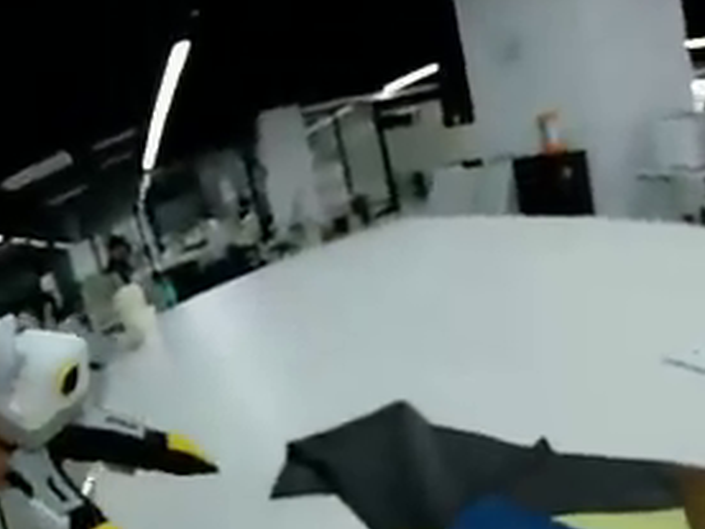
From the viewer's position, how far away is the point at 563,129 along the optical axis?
2864mm

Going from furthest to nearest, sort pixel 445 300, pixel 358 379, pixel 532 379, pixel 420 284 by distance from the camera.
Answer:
pixel 420 284, pixel 445 300, pixel 358 379, pixel 532 379

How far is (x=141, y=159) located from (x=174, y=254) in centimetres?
116.7

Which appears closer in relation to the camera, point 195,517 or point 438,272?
point 195,517

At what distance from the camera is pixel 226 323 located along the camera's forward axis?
1.218m

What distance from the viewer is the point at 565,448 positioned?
0.371m

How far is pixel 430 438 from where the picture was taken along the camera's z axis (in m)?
0.435

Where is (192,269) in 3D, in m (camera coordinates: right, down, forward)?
(-1.607, -0.036, 5.334)

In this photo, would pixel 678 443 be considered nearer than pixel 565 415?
Yes

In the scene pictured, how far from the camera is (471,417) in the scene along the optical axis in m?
0.463

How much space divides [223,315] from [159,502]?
840 millimetres

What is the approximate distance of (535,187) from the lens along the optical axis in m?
2.864

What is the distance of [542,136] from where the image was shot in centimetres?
285.4

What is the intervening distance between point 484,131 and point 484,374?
3.108 meters

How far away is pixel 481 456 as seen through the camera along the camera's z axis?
392mm

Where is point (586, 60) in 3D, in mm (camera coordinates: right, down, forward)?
(1142, -1198, 2650)

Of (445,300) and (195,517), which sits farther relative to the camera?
(445,300)

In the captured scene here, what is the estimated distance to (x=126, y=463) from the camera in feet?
1.253

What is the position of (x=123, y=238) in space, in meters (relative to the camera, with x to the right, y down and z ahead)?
(-2.428, -0.429, 5.434)

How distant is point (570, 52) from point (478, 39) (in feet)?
2.435

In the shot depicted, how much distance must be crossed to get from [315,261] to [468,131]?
87.48 inches

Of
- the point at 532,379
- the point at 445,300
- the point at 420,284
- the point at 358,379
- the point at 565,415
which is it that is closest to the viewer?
the point at 565,415

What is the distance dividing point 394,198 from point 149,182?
2.628 m
